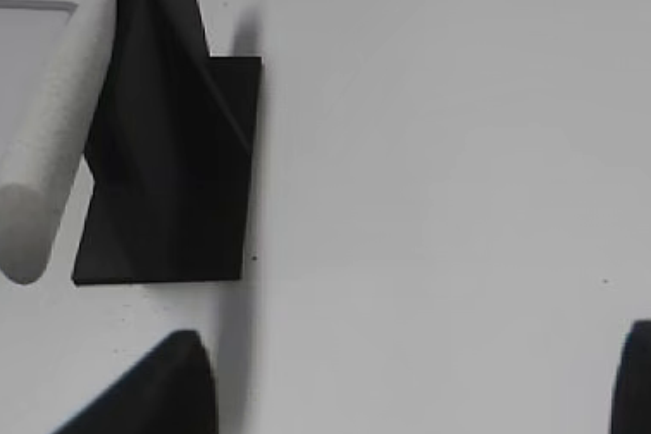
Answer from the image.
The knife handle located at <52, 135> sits 19.1 cm from the gripper's fingertips.
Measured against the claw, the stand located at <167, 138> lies left.
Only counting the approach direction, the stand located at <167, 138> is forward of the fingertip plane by 27.1 cm.
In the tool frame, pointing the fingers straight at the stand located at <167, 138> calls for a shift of 11.0 cm left and 5.4 cm down.
